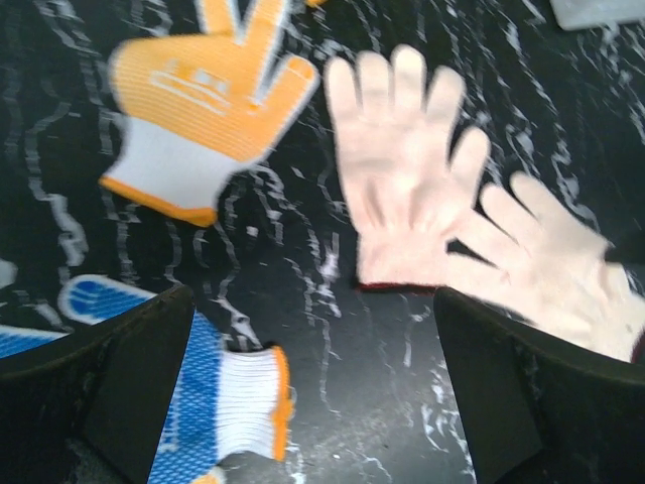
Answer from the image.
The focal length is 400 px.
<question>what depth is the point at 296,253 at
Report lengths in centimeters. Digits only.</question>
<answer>30.3</answer>
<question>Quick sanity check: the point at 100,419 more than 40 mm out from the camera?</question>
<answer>Yep</answer>
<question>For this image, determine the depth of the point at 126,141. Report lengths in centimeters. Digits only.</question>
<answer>27.8</answer>
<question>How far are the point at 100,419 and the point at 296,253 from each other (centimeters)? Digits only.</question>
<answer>22.1</answer>
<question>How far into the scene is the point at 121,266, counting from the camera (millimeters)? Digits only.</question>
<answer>273</answer>
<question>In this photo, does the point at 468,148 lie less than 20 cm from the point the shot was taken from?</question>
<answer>Nope</answer>
